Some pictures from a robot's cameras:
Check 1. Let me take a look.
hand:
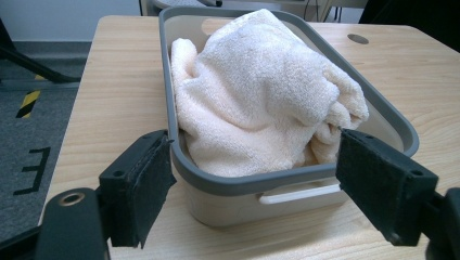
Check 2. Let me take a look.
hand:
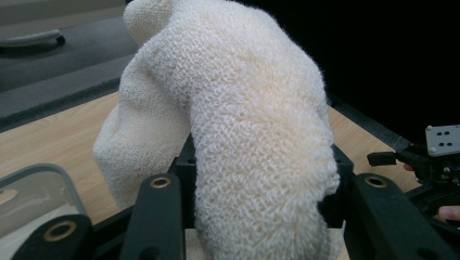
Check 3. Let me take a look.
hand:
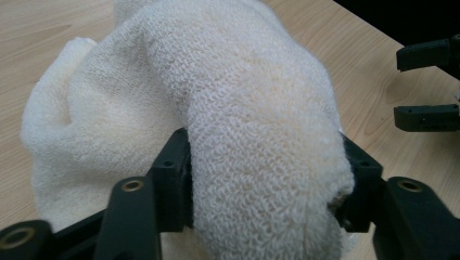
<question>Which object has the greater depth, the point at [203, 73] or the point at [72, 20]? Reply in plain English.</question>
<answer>the point at [72, 20]</answer>
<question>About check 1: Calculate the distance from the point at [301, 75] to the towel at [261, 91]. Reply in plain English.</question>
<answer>Estimated: 4cm.</answer>
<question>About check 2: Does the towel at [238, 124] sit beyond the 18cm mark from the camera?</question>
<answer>no</answer>
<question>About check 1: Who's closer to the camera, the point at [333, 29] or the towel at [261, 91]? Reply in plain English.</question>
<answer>Pretty sure it's the towel at [261, 91].</answer>
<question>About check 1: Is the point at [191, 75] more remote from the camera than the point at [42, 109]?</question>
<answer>no</answer>
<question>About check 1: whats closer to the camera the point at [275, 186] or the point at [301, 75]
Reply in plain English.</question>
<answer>The point at [275, 186] is nearer the lens.</answer>
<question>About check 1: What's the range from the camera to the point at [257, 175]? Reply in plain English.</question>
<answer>14cm from the camera.</answer>
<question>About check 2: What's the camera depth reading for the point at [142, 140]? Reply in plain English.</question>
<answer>Maybe 13cm.</answer>
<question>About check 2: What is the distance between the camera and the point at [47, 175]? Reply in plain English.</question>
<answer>I'd estimate 28cm.</answer>
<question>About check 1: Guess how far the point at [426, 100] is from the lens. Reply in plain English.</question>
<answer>40cm or so.</answer>
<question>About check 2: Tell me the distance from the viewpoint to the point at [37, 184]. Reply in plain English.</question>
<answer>28cm or so.</answer>
